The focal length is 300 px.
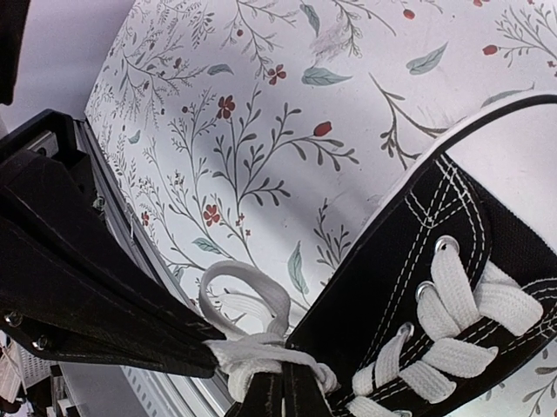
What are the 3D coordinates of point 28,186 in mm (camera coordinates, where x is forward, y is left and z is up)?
(62, 70, 6)

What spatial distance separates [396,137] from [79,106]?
57.5 centimetres

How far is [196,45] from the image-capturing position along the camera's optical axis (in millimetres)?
234

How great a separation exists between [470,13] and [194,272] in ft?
0.793

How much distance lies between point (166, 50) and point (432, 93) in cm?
26.2

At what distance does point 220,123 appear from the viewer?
20.4 centimetres

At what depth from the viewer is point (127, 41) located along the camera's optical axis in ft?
1.118

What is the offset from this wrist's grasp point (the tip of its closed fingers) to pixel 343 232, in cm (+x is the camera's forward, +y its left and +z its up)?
(5.3, -3.0, 3.9)

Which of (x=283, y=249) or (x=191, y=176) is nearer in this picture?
(x=283, y=249)

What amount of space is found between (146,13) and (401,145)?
38.4cm

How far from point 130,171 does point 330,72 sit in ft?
0.741

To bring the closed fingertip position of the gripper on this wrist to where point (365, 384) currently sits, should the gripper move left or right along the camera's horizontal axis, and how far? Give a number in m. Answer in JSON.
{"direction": "right", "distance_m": 0.025}

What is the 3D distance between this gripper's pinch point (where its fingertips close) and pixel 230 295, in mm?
97

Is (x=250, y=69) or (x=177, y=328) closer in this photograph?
(x=177, y=328)

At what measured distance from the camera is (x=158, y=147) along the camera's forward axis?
24.9 centimetres

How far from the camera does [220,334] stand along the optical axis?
0.258 feet

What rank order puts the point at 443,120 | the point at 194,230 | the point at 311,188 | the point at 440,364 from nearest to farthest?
the point at 440,364 < the point at 443,120 < the point at 311,188 < the point at 194,230

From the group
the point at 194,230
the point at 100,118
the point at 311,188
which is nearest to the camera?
the point at 311,188

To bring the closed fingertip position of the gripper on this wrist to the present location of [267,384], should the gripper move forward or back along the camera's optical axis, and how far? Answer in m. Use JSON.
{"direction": "back", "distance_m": 0.025}

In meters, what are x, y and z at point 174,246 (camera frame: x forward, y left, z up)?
(0.225, 0.084, -0.031)

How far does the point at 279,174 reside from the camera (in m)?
0.171

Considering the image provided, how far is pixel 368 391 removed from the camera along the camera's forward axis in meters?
0.078

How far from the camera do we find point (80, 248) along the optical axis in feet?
0.212

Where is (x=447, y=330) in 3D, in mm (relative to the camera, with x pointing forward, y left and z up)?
(74, -50, -37)

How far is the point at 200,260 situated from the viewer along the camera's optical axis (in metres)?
0.206

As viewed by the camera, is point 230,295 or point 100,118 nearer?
point 230,295

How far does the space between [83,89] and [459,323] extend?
0.617 metres
